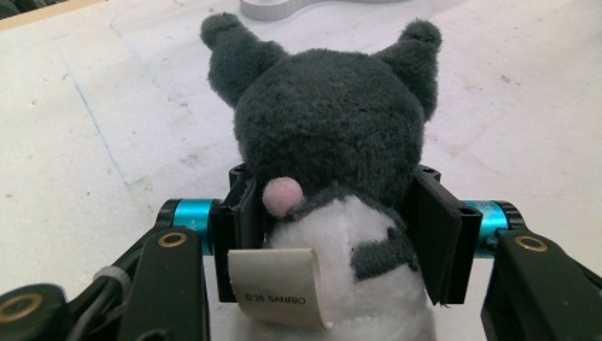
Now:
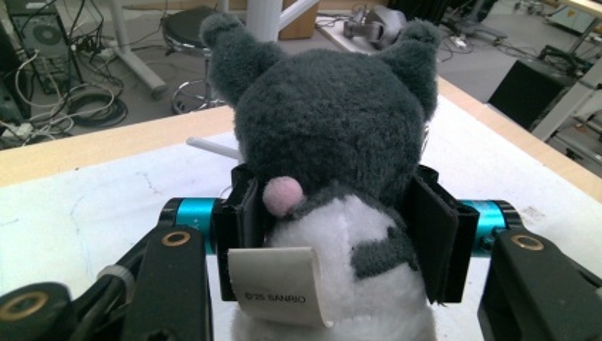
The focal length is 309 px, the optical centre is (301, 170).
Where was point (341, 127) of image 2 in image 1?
moved
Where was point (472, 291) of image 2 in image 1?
[518, 34]
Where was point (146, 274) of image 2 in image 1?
on the gripper
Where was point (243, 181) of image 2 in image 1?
on the gripper
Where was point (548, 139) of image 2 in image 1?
out of view
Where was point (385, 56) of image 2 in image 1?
on the gripper
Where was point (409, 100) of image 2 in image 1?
on the gripper
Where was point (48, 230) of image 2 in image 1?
[95, 37]
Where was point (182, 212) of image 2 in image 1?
on the gripper
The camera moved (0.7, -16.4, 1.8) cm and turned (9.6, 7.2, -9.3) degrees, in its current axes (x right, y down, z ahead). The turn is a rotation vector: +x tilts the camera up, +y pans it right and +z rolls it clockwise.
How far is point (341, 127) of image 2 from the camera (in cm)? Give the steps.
Same point in image 1: it moved, so can't triangulate
Estimated depth ~ 7.9 cm
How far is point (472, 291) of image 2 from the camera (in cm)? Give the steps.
Same point in image 1: (518, 34)
Lens distortion: small
Corrected for the turn = (518, 34) rotated by (-9.6, -7.2, 9.3) degrees = (469, 128)
Parallax in y = 128 - 291 = -163 px
Pixels from centre = 128 - 170 = -42 px
Depth = (focal length * move down - pixels from centre * move ahead) / parallax = (309 * (-16.4) - (-42) * 1.8) / (-163) = (-5067.6 - (-75.6)) / (-163) = -4992 / (-163) = 30.6 cm
